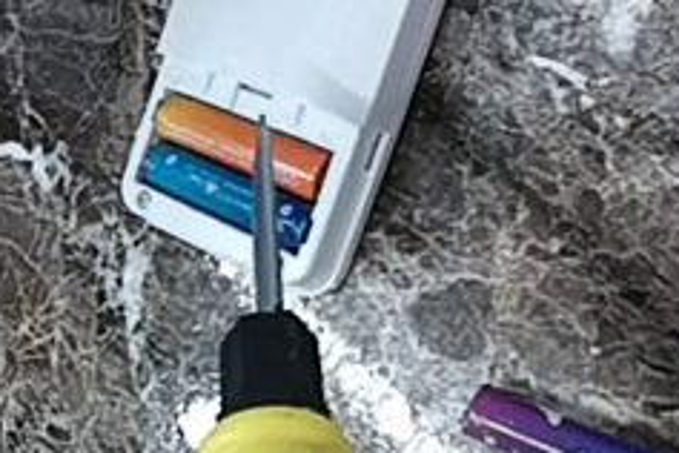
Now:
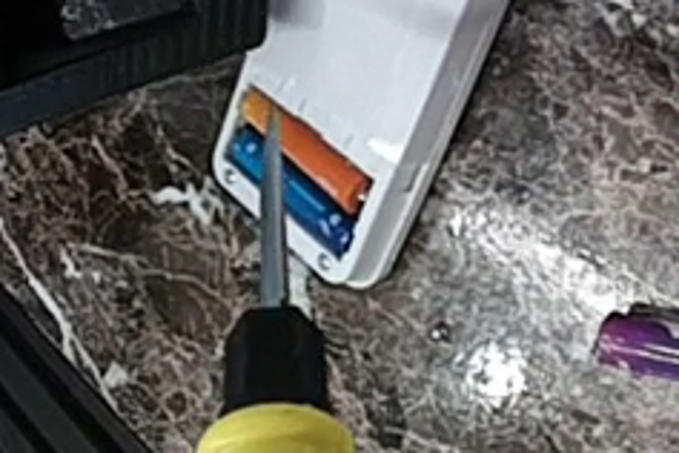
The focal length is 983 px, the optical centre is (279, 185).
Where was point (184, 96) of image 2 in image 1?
[59, 51]
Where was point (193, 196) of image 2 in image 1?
[38, 157]
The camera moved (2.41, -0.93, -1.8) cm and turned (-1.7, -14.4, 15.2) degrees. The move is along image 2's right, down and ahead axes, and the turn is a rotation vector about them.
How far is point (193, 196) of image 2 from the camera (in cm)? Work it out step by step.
In image 1: (38, 157)
Lens distortion: small
Without the rotation = (38, 157) rotated by (1.7, 14.4, -15.2) degrees = (284, 159)
Parallax in x = 284 - 193 = 91 px
Pixels from centre = 284 - 279 = 5 px
Depth = (focal length × move right - pixels from centre × move ahead) / parallax = (983 × 2.41 - 5 × (-1.8)) / 91 = (2369.03 - (-9)) / 91 = 2378.03 / 91 = 26.1 cm
